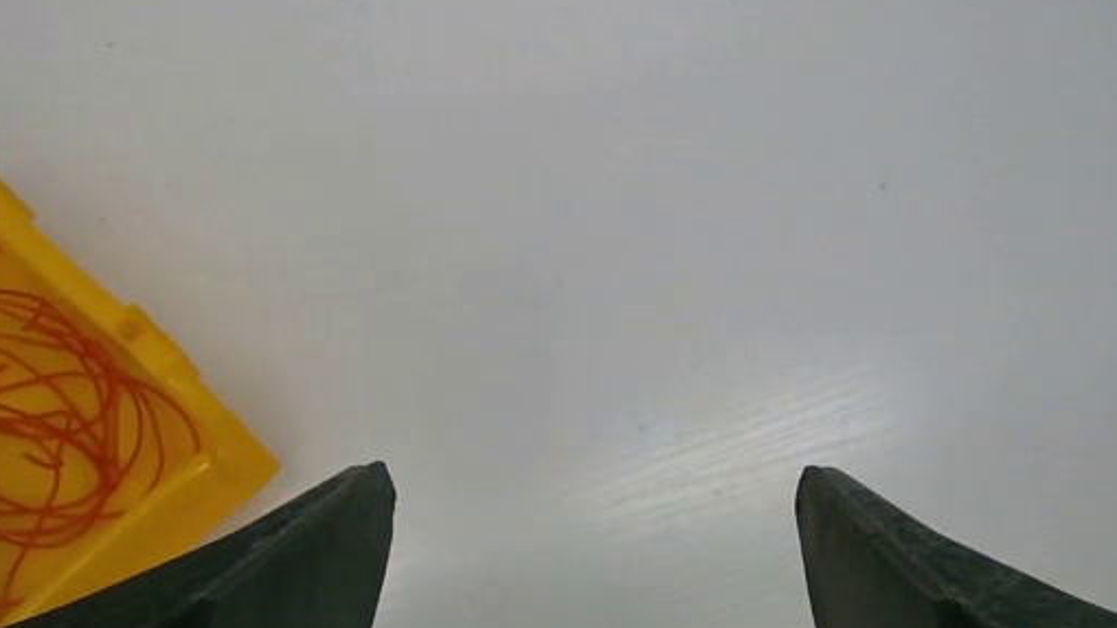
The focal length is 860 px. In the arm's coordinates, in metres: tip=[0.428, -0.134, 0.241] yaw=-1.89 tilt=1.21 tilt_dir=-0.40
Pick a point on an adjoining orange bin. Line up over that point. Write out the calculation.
Adjoining orange bin: pixel (82, 457)
Spot straight below the gripper: (504, 587)
Offset right in the picture: about -0.166 m
Offset up in the picture: about 0.046 m
Picture right, in the arm's axes = (cos(yaw), sin(yaw)) = (cos(-1.89), sin(-1.89)) = (-0.314, -0.949)
Picture up, in the arm's axes = (-sin(yaw), cos(yaw)) = (0.949, -0.314)
Move = offset right * picture right + offset up * picture up = -0.166 * (-0.314, -0.949) + 0.046 * (0.949, -0.314) = (0.096, 0.143) m
Goal = tip + move = (0.428, -0.134) + (0.096, 0.143) = (0.524, 0.009) m
Distance to move = sqrt(0.096^2 + 0.143^2) = 0.172 m
Lined up before the move (within 0.02 m)? 0.172 >= 0.02, so no
